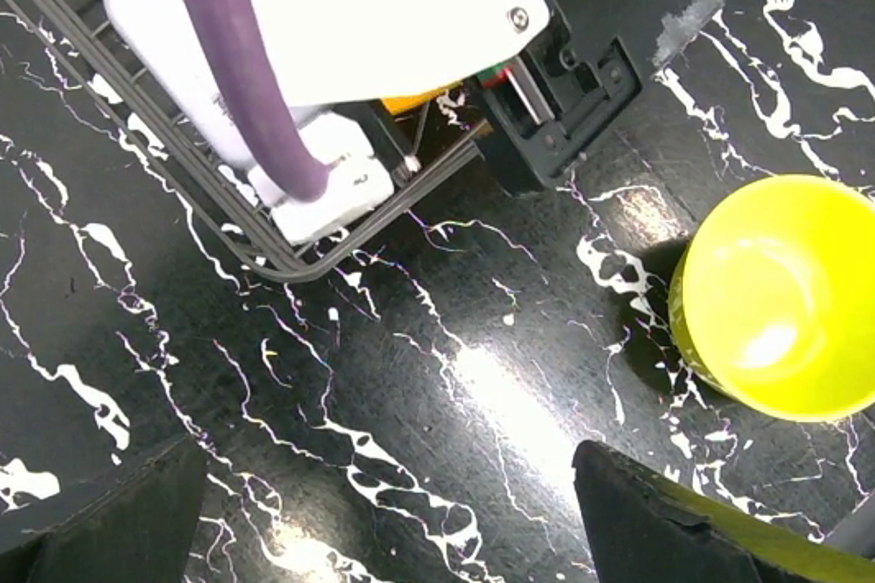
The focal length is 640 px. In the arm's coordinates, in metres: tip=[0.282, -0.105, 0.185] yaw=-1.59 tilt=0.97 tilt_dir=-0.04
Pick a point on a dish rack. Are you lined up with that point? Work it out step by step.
Dish rack: pixel (59, 2)
Going straight down, the gripper lands at: (378, 446)
Gap right in the picture ~ -0.172 m
Gap up in the picture ~ 0.229 m
Picture right, in the arm's axes = (cos(yaw), sin(yaw)) = (cos(-1.59), sin(-1.59)) = (-0.019, -1.000)
Picture up, in the arm's axes = (-sin(yaw), cos(yaw)) = (1.000, -0.019)
Move = gap right * picture right + gap up * picture up = -0.172 * (-0.019, -1.000) + 0.229 * (1.000, -0.019) = (0.232, 0.168) m
Target = tip + move = (0.282, -0.105) + (0.232, 0.168) = (0.514, 0.063) m
Length of the move = sqrt(0.232**2 + 0.168**2) = 0.286 m
Lined up (within 0.02 m)? 0.286 >= 0.02, so no
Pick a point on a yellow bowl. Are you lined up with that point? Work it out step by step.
Yellow bowl: pixel (797, 294)
Going straight down, the gripper lands at: (378, 446)
Gap right in the picture ~ 0.215 m
Gap up in the picture ~ 0.081 m
Picture right, in the arm's axes = (cos(yaw), sin(yaw)) = (cos(-1.59), sin(-1.59)) = (-0.019, -1.000)
Picture up, in the arm's axes = (-sin(yaw), cos(yaw)) = (1.000, -0.019)
Move = gap right * picture right + gap up * picture up = 0.215 * (-0.019, -1.000) + 0.081 * (1.000, -0.019) = (0.077, -0.217) m
Target = tip + move = (0.282, -0.105) + (0.077, -0.217) = (0.359, -0.322) m
Length of the move = sqrt(0.077**2 + (-0.217)**2) = 0.230 m
Lined up (within 0.02 m)? 0.230 >= 0.02, so no
